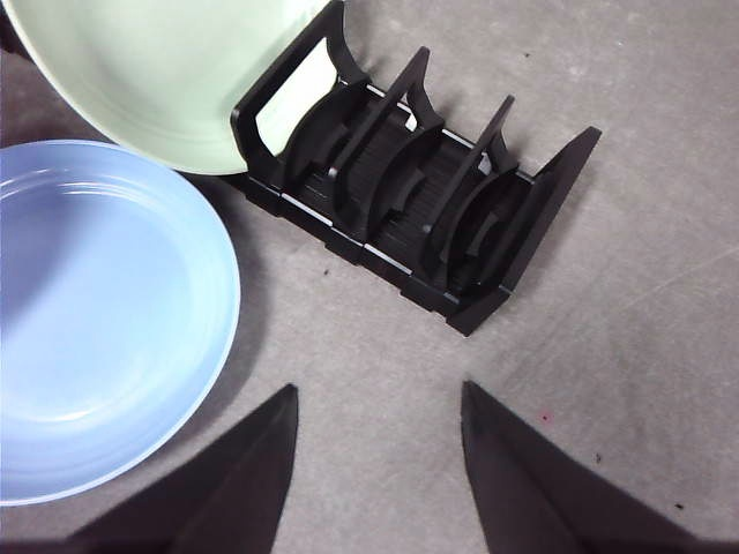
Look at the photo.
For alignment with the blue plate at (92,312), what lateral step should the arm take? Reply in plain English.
Estimate: 16.3 centimetres left.
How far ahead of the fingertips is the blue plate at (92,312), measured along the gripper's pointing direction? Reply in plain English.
Looks like 16.6 centimetres.
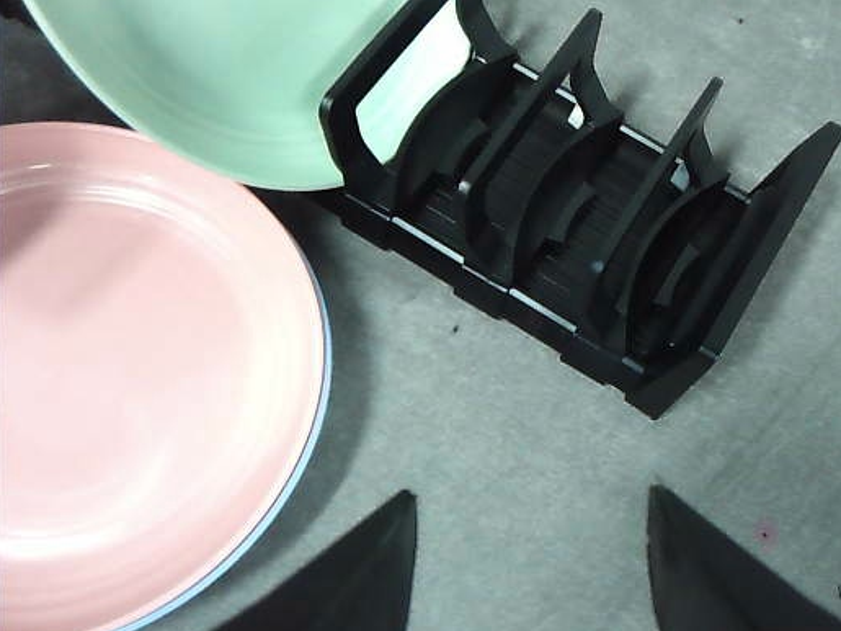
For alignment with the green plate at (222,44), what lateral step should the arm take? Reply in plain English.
Estimate: 12.2 centimetres left.
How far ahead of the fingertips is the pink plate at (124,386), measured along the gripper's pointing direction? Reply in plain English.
Looks like 16.6 centimetres.
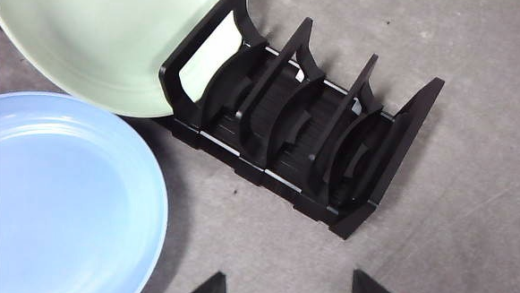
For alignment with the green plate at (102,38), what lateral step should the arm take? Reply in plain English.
Estimate: 13.3 centimetres left.
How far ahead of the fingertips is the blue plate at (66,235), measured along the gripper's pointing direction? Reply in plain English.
Looks like 15.7 centimetres.
